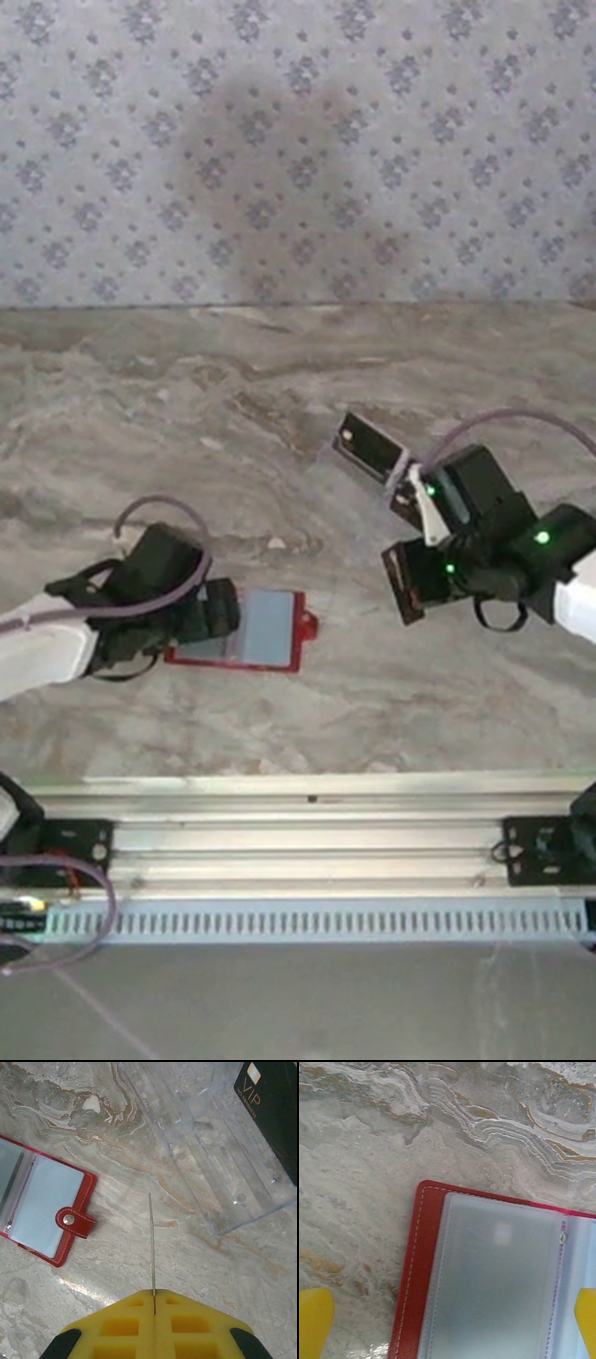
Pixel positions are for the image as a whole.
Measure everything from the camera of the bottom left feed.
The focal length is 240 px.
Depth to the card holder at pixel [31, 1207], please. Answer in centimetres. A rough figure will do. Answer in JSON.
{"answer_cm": 26}

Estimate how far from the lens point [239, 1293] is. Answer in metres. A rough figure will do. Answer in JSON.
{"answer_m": 0.21}

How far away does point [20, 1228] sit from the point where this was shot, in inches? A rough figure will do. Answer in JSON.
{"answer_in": 10}

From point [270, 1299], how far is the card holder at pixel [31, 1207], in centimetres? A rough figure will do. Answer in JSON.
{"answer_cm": 25}

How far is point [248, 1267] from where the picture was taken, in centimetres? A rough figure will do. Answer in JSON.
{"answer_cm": 21}

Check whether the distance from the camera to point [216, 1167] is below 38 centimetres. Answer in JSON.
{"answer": true}

